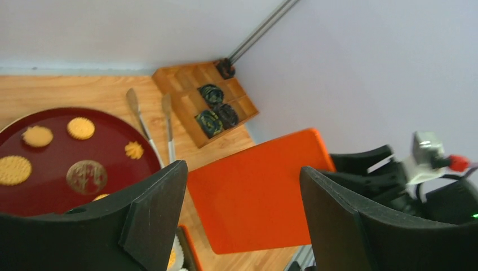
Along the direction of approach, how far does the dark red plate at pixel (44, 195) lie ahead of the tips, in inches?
4 in
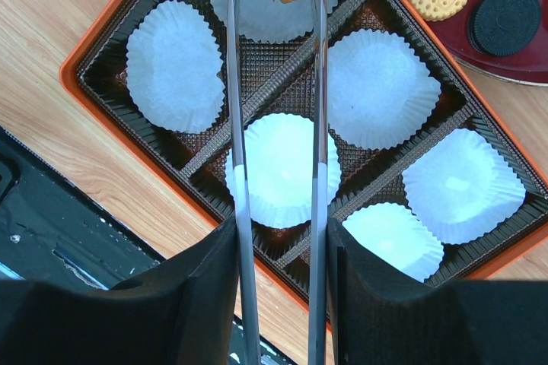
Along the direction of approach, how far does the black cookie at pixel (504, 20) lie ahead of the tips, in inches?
6 in
